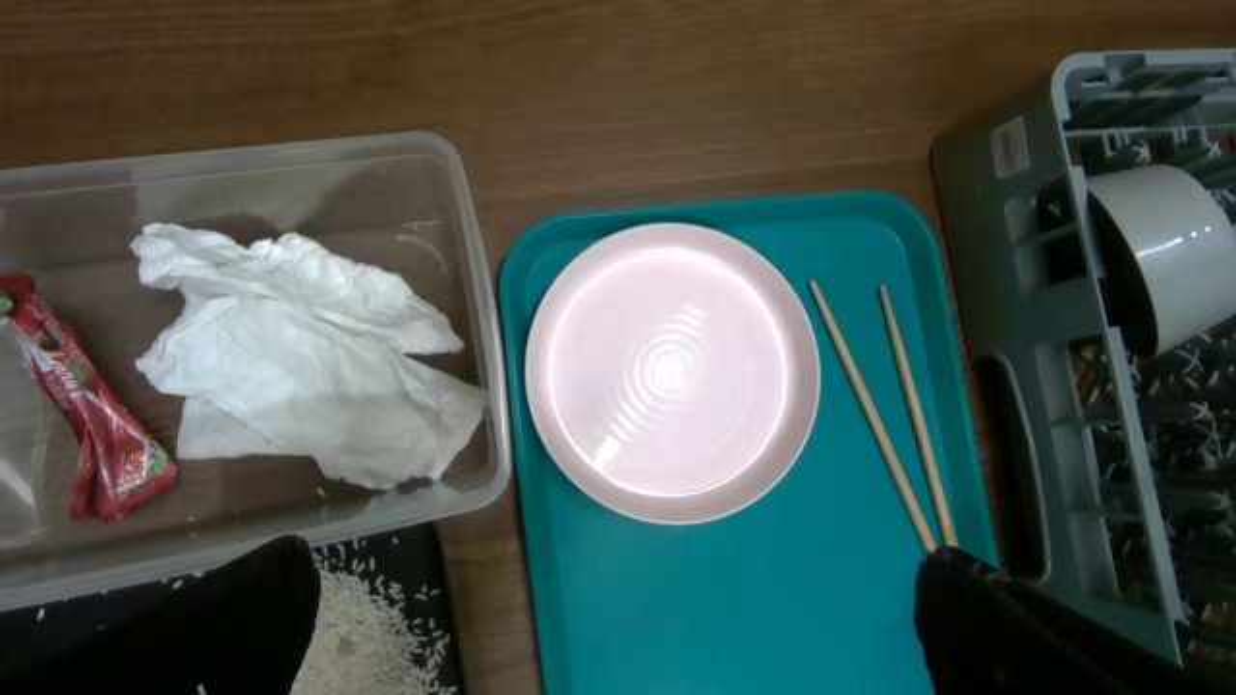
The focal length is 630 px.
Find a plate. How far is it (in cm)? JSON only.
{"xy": [671, 365], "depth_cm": 40.5}
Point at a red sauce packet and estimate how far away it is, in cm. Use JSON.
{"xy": [126, 466], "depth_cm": 33.3}
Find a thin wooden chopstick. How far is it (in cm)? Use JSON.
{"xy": [891, 315], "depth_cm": 44.0}
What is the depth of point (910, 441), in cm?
43.0
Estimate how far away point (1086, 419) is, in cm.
37.4
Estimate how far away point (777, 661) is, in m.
0.394
